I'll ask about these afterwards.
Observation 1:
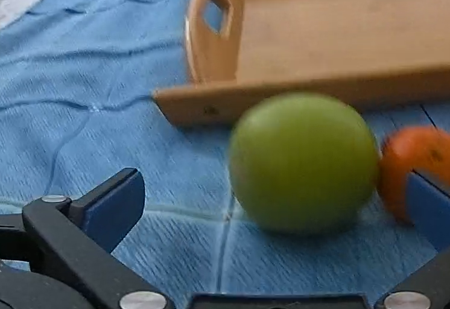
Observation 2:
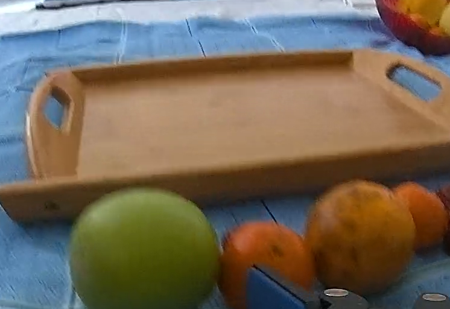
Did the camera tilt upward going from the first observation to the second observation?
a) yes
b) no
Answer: a
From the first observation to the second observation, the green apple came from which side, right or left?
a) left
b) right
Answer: b
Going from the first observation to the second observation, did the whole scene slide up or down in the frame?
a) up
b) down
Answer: b
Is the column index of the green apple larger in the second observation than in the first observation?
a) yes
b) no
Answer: b
